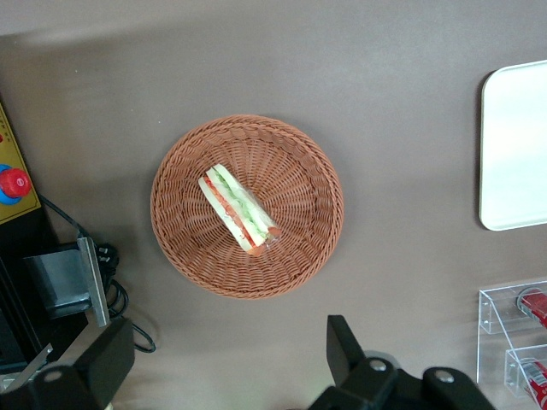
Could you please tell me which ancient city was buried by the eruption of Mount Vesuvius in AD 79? Pompeii was buried by the eruption of Mount Vesuvius in AD 79.
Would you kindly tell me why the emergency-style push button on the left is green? It's actually red, not green.
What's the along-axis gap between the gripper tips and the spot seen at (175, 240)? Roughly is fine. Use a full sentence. Ignoring sideways offset, the spot seen at (175, 240) is ahead of the fingertips along the gripper's pointing direction by 36 centimetres.
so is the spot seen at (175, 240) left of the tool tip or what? yep
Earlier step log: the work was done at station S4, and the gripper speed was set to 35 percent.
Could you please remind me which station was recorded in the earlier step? Station S4.
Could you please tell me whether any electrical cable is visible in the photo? Yes, a black cable is visible on the left side.
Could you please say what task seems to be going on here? Robotic food pick-and-place, it seems.
